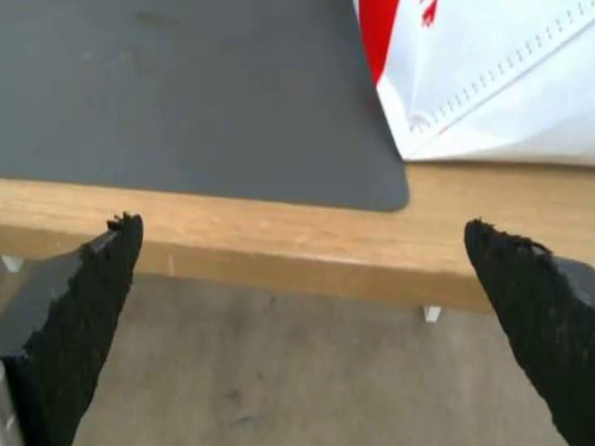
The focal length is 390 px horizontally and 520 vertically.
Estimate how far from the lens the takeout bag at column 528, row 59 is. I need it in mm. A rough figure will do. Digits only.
226
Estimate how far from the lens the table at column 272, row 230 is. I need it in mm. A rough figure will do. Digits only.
235
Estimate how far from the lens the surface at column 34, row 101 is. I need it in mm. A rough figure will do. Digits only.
306
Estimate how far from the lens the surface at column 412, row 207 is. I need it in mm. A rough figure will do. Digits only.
246
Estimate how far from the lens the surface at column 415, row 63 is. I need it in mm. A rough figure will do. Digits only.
242
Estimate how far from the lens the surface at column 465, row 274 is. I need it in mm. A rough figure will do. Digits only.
222
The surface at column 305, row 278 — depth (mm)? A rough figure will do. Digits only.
234
